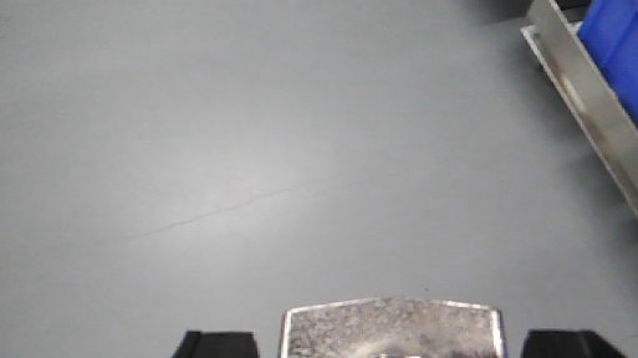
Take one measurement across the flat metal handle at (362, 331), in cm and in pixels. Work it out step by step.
Actual span ≈ 5.2 cm
Endpoints: (281, 333), (502, 330)
Apparent span = √((502 - 281)² + (333 - 330)²) = 221 px
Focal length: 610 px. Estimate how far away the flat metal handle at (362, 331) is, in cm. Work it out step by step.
Depth = focal length · actual span / apparent span = 610 · 5.2 / 221 = 14.4 cm
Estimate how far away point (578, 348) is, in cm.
11.3
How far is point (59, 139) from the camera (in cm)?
133.6
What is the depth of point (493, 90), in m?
1.497
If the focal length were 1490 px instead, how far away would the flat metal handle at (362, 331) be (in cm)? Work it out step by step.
Depth = focal length · actual span / apparent span = 1490 · 5.2 / 221 = 35.1 cm
